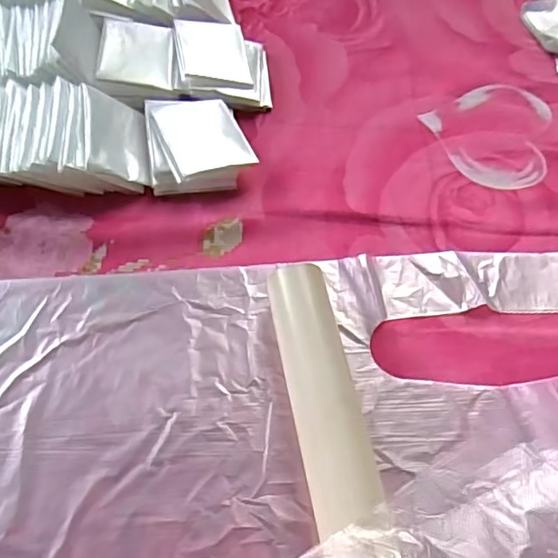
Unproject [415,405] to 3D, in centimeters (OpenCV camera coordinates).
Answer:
(8.6, 7.9, 35.0)

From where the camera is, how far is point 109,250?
16.04 inches

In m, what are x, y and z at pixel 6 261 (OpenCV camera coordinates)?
(-0.195, -0.013, 0.400)

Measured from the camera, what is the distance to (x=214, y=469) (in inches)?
12.84

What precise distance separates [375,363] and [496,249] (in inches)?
5.35

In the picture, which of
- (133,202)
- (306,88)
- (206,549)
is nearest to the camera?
(206,549)

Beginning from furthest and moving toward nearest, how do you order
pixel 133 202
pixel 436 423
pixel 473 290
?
pixel 133 202, pixel 473 290, pixel 436 423

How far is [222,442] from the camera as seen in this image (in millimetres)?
336

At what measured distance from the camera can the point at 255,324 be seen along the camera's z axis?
14.84 inches

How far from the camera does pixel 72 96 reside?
0.430 metres

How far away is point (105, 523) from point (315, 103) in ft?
1.217

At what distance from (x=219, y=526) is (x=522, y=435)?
181 millimetres

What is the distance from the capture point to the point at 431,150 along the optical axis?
470mm

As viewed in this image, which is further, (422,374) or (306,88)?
(306,88)

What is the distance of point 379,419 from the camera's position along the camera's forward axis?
343mm

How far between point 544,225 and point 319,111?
0.209 meters

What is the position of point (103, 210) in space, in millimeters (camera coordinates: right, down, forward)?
(-134, -52, 426)

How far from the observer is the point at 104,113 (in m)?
0.437

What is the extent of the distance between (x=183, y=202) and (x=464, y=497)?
283 millimetres

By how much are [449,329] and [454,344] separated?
0.012 m

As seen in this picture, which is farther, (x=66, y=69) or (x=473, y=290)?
(x=66, y=69)

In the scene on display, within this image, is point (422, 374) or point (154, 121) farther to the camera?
point (154, 121)

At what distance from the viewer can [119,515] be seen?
312 millimetres
